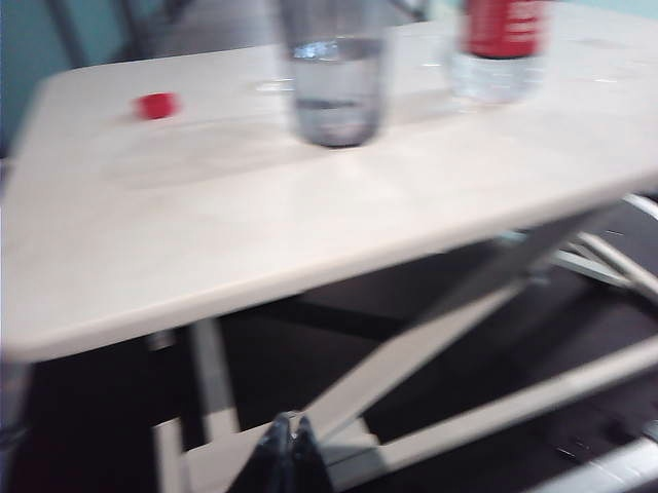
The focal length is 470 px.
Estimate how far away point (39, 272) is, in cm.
25.0
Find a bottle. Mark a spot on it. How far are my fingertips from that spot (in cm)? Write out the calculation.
Where the fingertips would meet: pixel (292, 434), depth ≈ 9.5 cm
Bottle: pixel (495, 67), depth ≈ 38.4 cm
Ahead = object depth - fingertip depth = 38.4 - 9.5 = 28.9 cm
Right of the fingertips ≈ 13.8 cm
Down from the fingertips ≈ -18.6 cm
Total distance = √(ahead² + right² + down²) = √(28.9² + 13.8² + (-18.6)²) = 37.0 cm
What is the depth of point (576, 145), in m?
0.331
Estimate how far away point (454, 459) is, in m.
0.473
